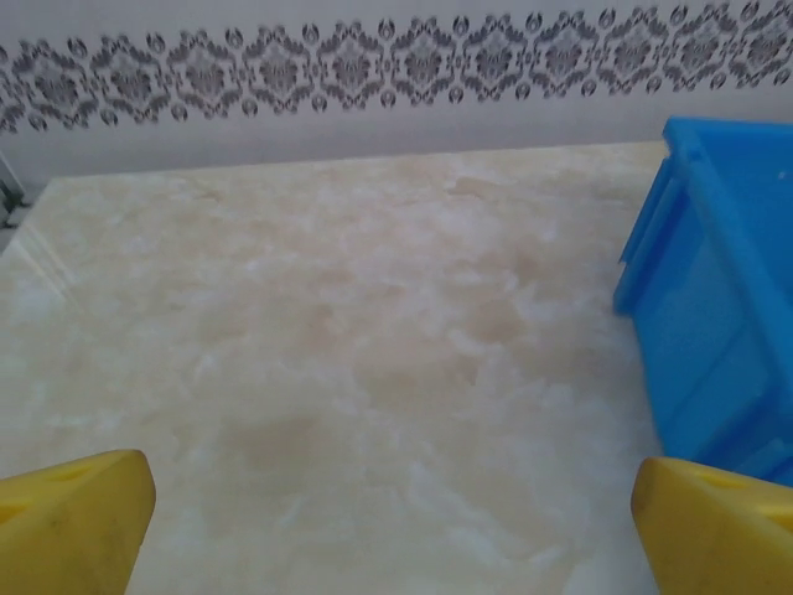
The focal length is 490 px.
The approach-axis offset between the TCP and the blue bin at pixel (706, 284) is 124mm.
In this image, the blue bin sits on the gripper's right.
